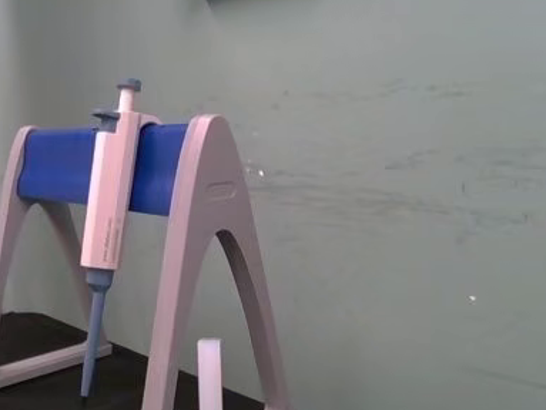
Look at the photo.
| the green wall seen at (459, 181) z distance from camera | 66.8 cm |
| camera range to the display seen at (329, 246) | no display visible |
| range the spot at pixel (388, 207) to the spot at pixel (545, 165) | 18.2 cm |
